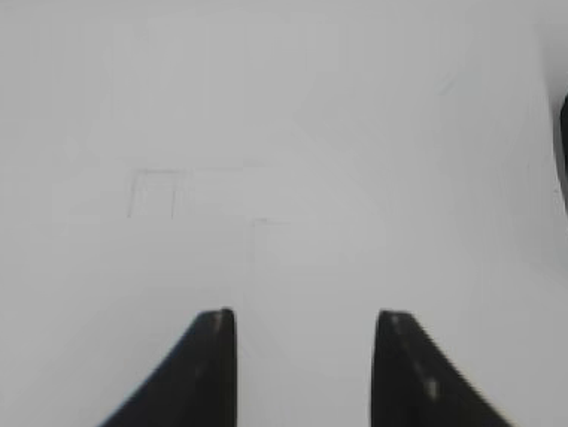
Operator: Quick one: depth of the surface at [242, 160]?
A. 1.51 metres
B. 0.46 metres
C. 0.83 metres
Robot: B
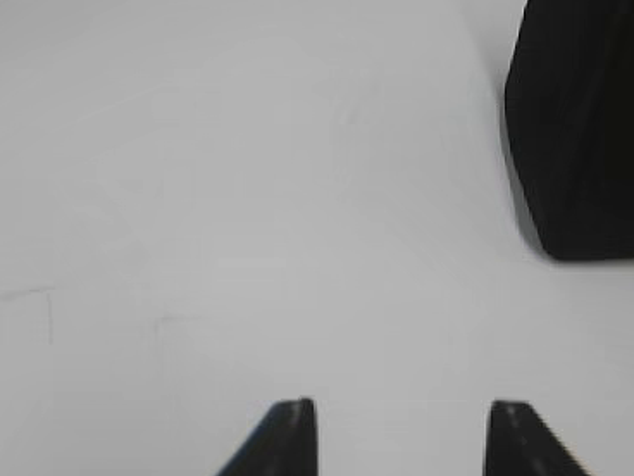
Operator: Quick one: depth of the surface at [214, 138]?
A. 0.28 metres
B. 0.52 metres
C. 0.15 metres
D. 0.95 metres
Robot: B
